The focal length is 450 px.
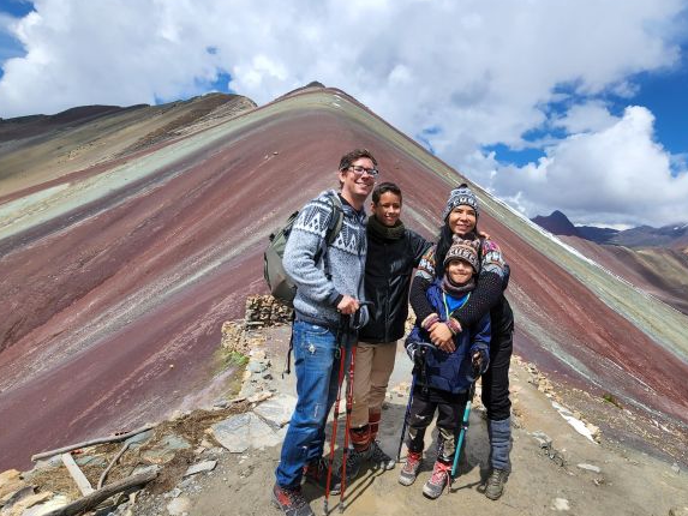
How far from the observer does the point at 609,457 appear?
4.55 m

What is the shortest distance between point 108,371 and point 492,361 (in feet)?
23.8

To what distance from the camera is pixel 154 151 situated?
29198mm

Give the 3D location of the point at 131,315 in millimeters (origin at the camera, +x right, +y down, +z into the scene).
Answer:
(-5068, 1418, 11847)

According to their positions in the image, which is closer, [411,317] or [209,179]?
[411,317]

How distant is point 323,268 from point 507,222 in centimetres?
1953

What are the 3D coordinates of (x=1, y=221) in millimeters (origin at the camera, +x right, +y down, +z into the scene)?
(-14862, -1550, 22472)

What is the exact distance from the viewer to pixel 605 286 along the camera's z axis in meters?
19.2

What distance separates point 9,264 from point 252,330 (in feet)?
44.0

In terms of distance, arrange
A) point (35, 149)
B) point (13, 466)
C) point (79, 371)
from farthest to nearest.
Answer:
point (35, 149), point (79, 371), point (13, 466)

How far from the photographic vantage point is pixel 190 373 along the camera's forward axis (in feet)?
22.7

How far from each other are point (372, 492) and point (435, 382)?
1.05 m

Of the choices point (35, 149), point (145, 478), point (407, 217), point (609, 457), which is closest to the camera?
point (145, 478)

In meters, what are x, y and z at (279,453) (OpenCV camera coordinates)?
(-0.56, 1.77, 4.17)

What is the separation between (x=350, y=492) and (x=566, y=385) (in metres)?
5.15

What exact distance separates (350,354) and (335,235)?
92 centimetres

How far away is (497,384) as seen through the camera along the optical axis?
11.4ft

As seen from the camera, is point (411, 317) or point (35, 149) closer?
point (411, 317)

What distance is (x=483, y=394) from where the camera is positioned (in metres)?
3.48

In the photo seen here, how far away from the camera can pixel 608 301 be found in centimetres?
1621

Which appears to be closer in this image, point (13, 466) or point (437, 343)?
point (437, 343)

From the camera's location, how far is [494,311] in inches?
135

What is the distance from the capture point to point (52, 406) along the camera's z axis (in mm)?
8294
